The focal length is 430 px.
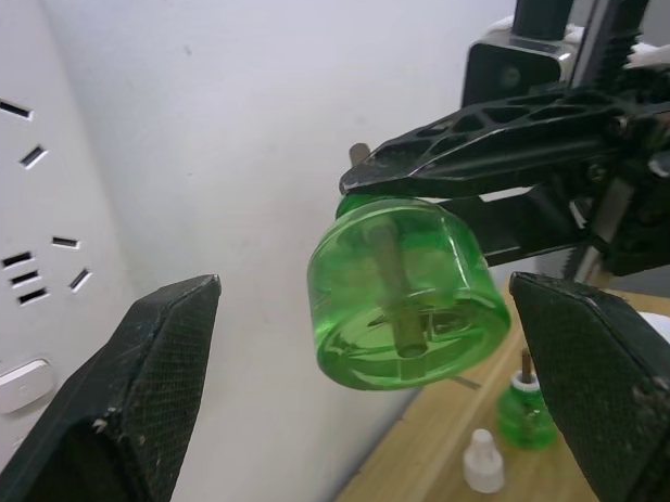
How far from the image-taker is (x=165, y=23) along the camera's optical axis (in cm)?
17.8

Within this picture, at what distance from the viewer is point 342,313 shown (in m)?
0.10

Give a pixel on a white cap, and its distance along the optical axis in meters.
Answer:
(484,465), 0.294 meters

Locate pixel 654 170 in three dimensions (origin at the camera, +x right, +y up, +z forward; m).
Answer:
(0.076, 0.019, 0.101)

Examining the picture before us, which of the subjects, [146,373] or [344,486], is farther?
[344,486]

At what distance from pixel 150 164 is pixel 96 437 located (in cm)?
14.8

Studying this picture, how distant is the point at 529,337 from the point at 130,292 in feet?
0.43

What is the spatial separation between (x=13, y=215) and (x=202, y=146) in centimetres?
9.4

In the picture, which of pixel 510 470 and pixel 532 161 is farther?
pixel 510 470

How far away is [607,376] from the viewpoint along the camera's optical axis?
6.8cm

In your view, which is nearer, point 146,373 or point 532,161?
point 146,373

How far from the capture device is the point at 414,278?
3.82 inches

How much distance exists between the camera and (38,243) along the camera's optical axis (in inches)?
4.98

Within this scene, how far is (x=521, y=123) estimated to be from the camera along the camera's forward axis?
107mm

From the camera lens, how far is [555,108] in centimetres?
11.1

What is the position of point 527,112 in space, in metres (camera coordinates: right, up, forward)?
(0.052, 0.038, 0.116)

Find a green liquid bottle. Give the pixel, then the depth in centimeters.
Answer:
(402, 296), 9.5 centimeters

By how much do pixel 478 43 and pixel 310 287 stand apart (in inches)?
4.43

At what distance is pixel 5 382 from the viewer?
12.4 cm
